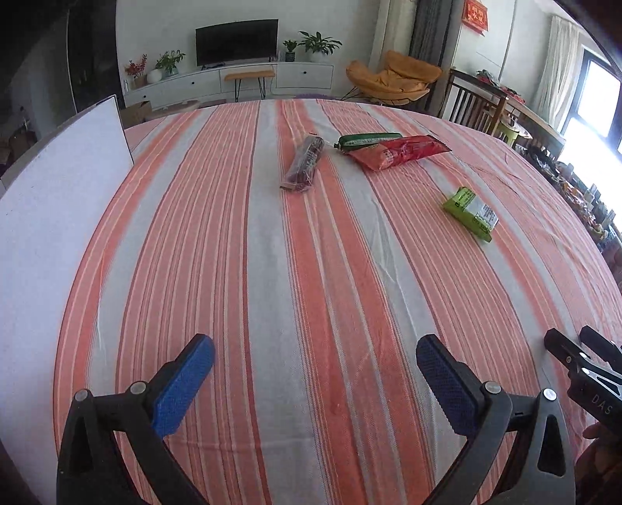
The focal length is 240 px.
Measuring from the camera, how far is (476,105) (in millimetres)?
1276

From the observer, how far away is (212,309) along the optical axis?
0.402 ft

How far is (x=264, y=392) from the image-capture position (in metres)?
0.10

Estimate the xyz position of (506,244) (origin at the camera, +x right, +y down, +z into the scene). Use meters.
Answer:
(0.192, -0.022, 0.181)

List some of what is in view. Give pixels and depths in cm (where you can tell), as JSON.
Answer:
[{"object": "green stick", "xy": [367, 140], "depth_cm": 22.3}, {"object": "red packet", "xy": [400, 152], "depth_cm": 21.5}, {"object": "white box", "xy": [58, 202]}, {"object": "dark bar", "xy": [303, 165], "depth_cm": 18.4}, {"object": "striped cloth", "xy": [311, 272], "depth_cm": 14.3}]

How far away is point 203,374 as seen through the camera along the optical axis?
0.304 ft

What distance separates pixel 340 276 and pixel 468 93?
7.454ft

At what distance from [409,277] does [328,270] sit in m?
0.05

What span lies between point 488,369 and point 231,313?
0.16 meters

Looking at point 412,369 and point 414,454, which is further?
point 412,369

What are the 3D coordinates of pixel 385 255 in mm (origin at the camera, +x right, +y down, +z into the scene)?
(48, -7, 156)

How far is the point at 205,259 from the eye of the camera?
0.465 ft

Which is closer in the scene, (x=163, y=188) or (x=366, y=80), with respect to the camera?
(x=163, y=188)

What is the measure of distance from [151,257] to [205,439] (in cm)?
12.1

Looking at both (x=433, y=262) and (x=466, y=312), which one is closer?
(x=466, y=312)

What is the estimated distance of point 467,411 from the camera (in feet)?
0.18

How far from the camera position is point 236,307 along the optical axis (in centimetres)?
12.5

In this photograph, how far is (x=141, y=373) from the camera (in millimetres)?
94
